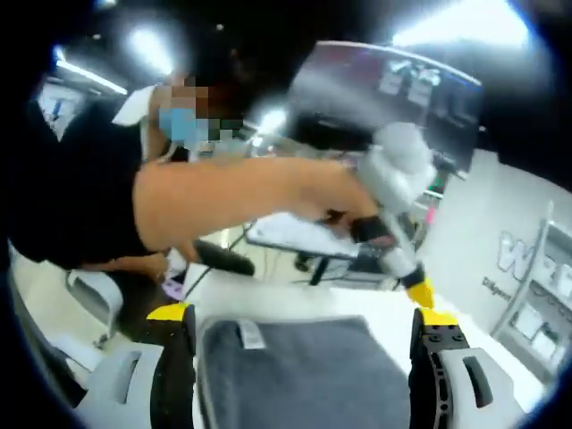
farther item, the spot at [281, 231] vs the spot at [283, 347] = the spot at [281, 231]
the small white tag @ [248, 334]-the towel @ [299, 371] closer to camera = the towel
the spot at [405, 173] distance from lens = 15.0 cm
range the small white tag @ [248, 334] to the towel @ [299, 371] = 9.7 cm
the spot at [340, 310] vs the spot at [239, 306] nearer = the spot at [239, 306]
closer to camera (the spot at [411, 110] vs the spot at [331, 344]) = the spot at [331, 344]
